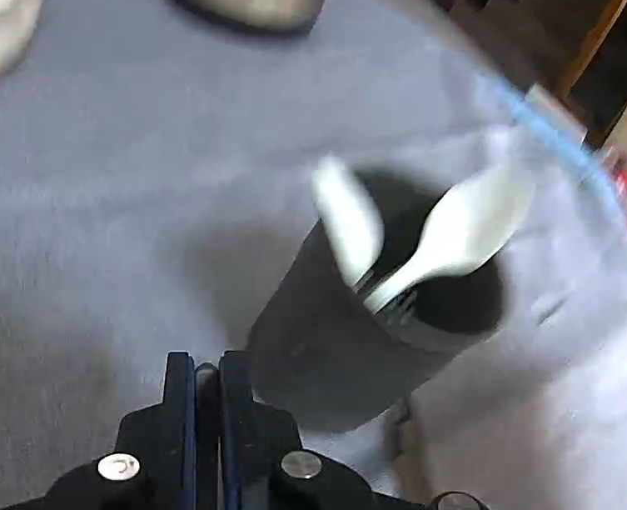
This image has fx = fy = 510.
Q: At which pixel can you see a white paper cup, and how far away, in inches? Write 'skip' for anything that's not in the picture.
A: skip
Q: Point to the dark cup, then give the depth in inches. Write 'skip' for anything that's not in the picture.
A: <374, 322>, 6.7 inches
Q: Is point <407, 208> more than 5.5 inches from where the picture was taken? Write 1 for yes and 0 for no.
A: 1
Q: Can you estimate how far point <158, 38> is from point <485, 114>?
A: 13.7 inches
